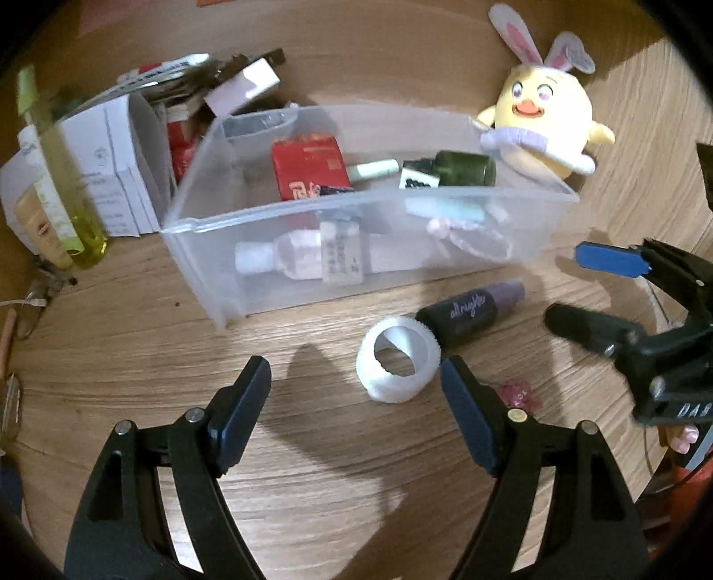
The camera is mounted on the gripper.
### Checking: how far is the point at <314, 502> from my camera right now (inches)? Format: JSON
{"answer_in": 3.8}

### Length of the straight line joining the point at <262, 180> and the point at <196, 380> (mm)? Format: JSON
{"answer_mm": 197}

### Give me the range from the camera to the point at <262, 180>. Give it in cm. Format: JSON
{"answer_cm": 24.5}

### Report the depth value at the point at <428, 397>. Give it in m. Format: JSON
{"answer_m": 0.133}

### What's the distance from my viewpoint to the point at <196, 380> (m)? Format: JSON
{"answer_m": 0.128}

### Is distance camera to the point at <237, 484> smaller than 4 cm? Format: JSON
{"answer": false}

